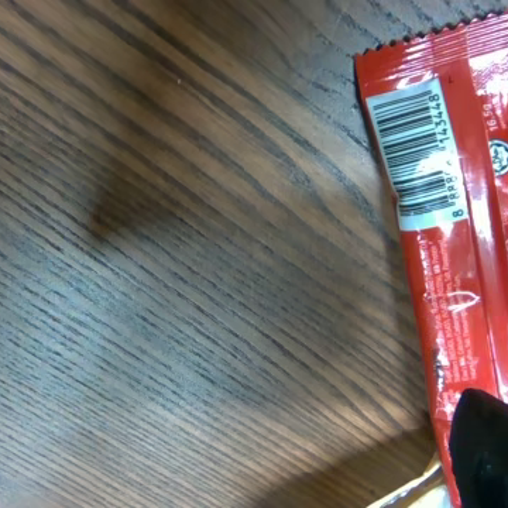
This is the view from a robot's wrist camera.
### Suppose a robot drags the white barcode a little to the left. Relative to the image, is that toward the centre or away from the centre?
toward the centre

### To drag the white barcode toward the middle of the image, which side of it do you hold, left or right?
left

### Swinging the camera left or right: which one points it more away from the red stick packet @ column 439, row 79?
left

